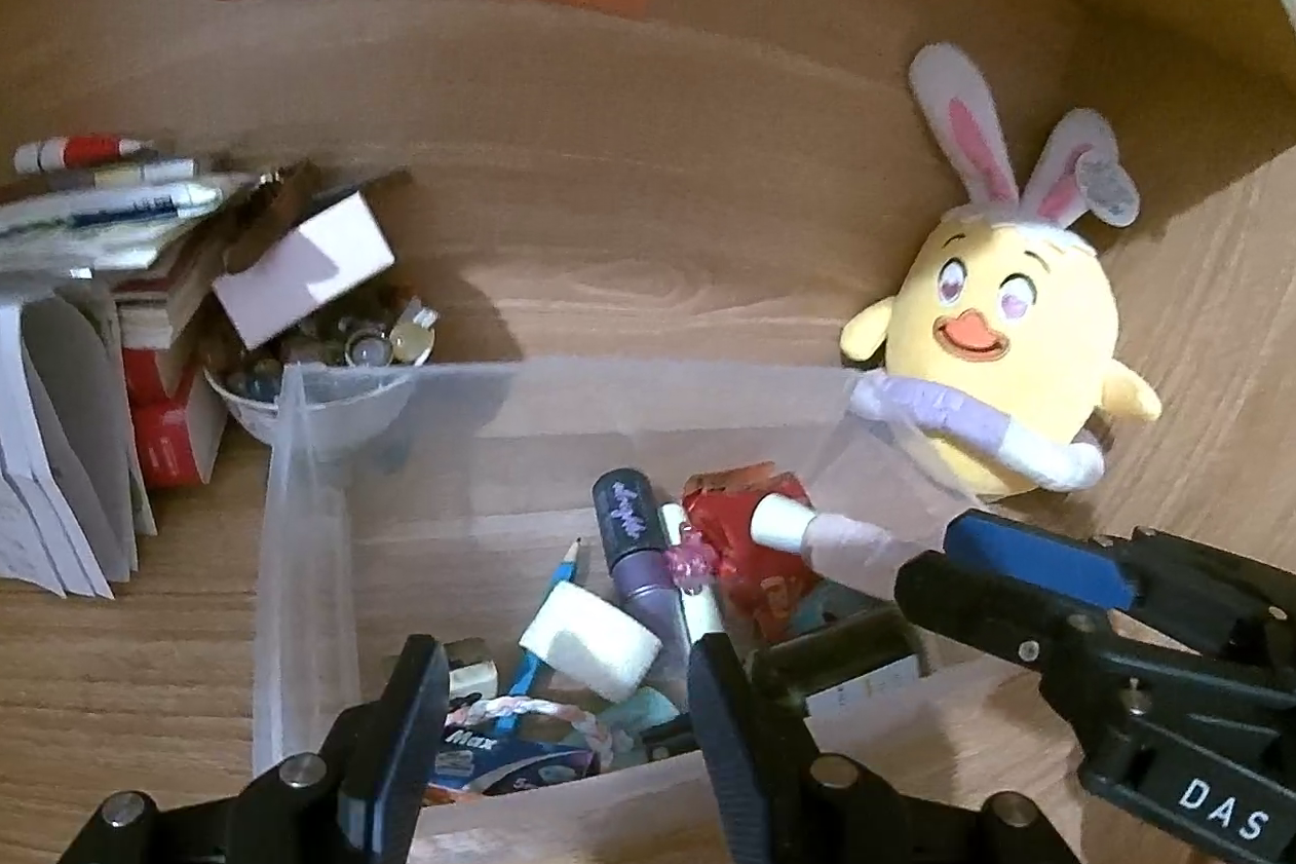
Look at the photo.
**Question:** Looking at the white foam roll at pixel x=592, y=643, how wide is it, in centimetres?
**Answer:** Best guess: 2.5 cm.

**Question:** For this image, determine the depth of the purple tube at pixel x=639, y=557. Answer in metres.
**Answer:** The purple tube at pixel x=639, y=557 sits about 0.238 m away.

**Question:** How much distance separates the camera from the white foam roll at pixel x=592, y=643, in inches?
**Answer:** It's 7.4 in away.

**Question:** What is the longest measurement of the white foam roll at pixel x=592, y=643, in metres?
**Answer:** Somewhere around 0.038 m.

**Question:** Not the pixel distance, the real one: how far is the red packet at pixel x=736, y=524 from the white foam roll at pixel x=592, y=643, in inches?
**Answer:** Approximately 3.9 in.

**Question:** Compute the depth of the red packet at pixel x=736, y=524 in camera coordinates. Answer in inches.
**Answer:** 10.1 in or so.

